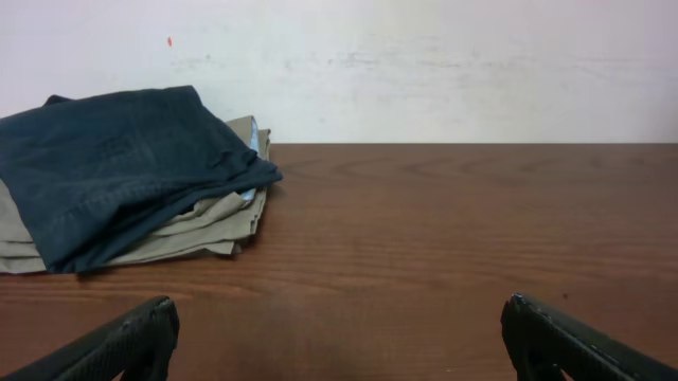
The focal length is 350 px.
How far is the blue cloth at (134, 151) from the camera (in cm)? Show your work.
Physical span ≈ 24.8 cm
Edge pixels: (18, 207), (212, 115)
Span in pixels = √((212 − 18)² + (207 − 115)²) = 215 px
Distance from the camera = focal length × physical span / span in pixels = 350 × 24.8 / 215 = 40.4 cm
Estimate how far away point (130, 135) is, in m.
0.44
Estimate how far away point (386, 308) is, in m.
0.31
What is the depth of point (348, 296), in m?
0.32
